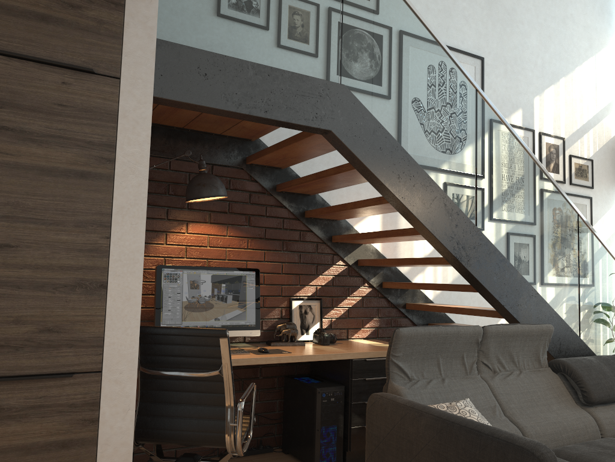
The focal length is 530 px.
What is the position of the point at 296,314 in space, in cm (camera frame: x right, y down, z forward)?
(-8, 62, 398)

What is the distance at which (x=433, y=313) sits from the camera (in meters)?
4.66

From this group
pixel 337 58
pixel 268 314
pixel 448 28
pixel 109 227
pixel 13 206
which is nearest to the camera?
pixel 13 206

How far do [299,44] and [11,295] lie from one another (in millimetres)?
1818

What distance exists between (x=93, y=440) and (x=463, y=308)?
278 cm

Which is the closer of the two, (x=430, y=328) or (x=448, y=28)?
(x=430, y=328)

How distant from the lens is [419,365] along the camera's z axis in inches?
114

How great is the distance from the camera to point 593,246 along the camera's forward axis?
3.97 meters

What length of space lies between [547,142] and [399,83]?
10.4 ft

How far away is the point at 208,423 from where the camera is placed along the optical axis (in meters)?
2.45

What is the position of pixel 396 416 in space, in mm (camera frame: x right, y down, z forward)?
(422, 883, 2537)

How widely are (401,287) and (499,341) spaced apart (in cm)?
113

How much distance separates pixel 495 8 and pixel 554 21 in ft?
3.06

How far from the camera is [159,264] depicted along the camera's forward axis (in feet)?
11.5

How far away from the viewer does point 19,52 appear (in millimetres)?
1957

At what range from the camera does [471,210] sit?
11.0ft

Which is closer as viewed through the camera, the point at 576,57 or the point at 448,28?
the point at 448,28

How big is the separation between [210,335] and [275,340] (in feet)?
5.24

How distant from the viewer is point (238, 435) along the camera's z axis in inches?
94.6

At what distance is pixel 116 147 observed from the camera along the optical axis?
6.92 ft

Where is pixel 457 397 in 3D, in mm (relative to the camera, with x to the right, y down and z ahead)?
(803, 890, 2844)

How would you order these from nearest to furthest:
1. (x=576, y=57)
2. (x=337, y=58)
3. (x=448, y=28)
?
(x=337, y=58) < (x=448, y=28) < (x=576, y=57)

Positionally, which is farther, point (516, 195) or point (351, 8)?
point (516, 195)
